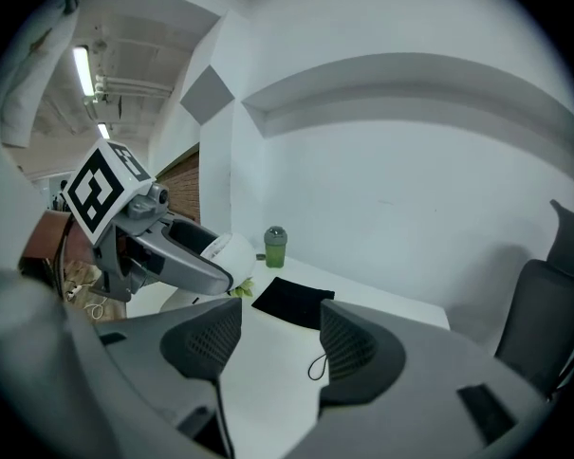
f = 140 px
<question>Compared with the spot at (193,181), is the fan at (230,253) closer to the camera?</question>
<answer>yes</answer>
<question>In this photo, does the spot at (297,342) lie less than 500mm from the point the shot was taken from?</question>
<answer>yes</answer>
<question>Which of the spot at (270,333) and the spot at (258,103) is the camera farther from?</question>
<answer>spot at (258,103)</answer>
<question>Tell me the distance from the camera to the spot at (189,231). Report lengths in mm. Leave out the unit.</question>
<answer>177</answer>
<question>Need depth of the spot at (367,127) from the camera. Report lengths in mm. Leave out the unit.</question>
<answer>403</answer>
<question>What's the depth of the spot at (334,279) in this frame, in mm? Leave out the unit.</question>
<answer>484</answer>
<question>how far is it the spot at (193,181) to the fan at (230,253)
Report lengths in mm. Leave out the unit.</question>
<answer>1636</answer>
